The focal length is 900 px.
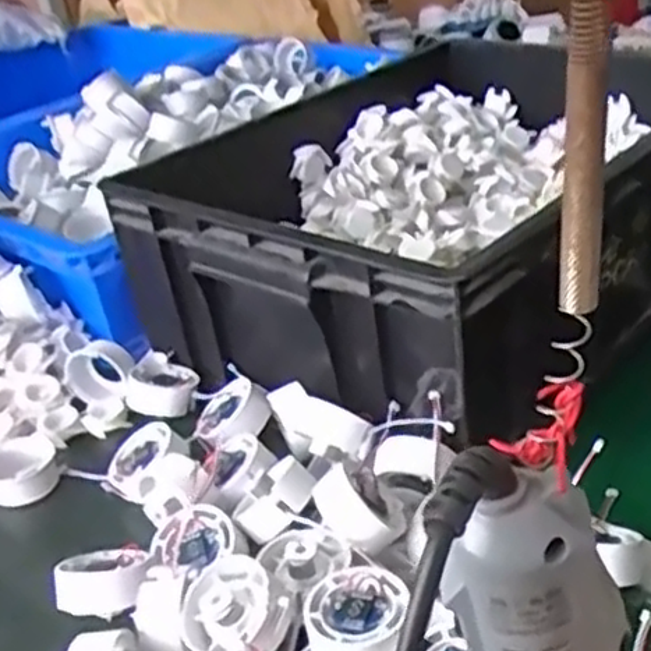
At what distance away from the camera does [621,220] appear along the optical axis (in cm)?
64.2

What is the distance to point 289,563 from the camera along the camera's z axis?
49.9 cm

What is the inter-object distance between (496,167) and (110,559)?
19.74 inches

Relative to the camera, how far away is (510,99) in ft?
3.048

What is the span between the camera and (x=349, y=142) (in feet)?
2.746

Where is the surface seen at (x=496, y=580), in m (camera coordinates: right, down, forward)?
(0.042, 0.062, 0.215)

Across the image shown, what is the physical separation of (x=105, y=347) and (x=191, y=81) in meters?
0.480

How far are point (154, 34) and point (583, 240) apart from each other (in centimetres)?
132.5

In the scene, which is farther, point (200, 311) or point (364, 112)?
point (364, 112)

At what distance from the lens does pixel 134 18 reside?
4.701ft

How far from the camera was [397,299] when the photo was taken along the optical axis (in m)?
0.539

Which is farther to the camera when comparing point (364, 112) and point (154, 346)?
point (364, 112)

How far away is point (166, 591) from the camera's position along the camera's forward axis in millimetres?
489

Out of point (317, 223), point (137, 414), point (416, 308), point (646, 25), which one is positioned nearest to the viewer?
point (416, 308)

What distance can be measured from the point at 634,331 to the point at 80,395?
0.448 m

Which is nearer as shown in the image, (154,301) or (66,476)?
(66,476)

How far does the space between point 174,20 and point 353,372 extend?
924 mm

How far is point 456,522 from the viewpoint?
19.1 cm

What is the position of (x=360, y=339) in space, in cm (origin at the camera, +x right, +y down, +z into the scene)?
(2.4, 1.0, 62.5)

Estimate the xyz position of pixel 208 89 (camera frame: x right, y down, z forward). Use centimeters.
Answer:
(-13.5, -27.3, 107.9)

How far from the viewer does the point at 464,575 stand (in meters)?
0.224

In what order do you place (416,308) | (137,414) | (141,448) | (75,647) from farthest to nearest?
(137,414) → (141,448) → (416,308) → (75,647)

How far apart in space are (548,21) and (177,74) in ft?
2.170
